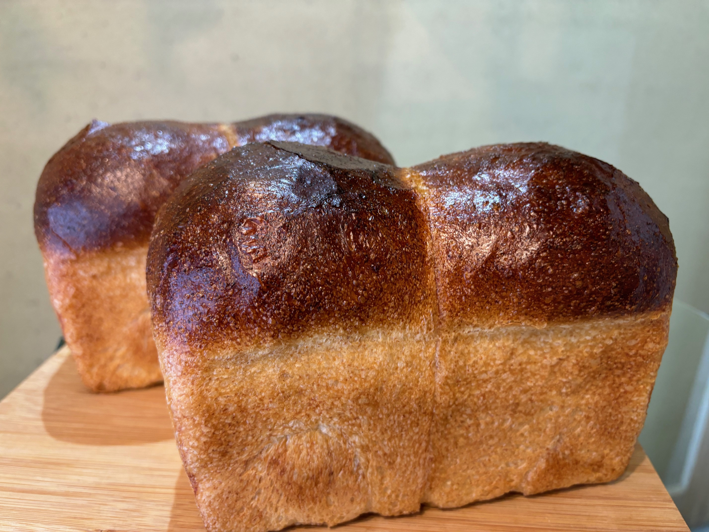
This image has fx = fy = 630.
Input: For this image, determine the depth of the bread loaf located at (123, 217).
Output: Roughly 30.1 cm.
Input: I want to know how far the bread loaf located at (123, 217) is from the spot at (511, 364).
Output: Roughly 19.2 cm.
Input: Which is nearer to the camera, would you say: the spot at (511, 364) or the spot at (40, 27)?
Output: The spot at (511, 364).
Input: Depth of the spot at (192, 447) from the viewer?
Output: Roughly 22.9 cm.
Input: In this photo, does the spot at (389, 229) lie less than 30 cm from the point the shot was taken from? Return a boolean.
Output: True
Input: From the spot at (192, 447), how far is the spot at (389, 229)?
Output: Roughly 10.8 cm.
